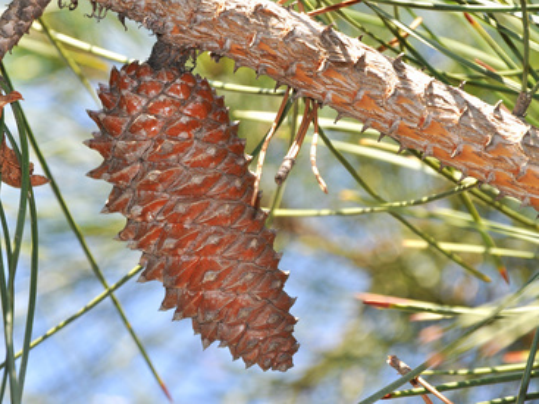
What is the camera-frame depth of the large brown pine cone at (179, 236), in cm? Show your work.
Opposite edges: (144, 62), (243, 362)
True span parallel to the image plane ≈ 9.4 cm
Span in the image = √((243 − 144)² + (362 − 62)²) = 316 px
Focal length ≈ 3350 px
Distance from the camera = focal length × true span / span in the image = 3350 × 9.4 / 316 = 99.7 cm
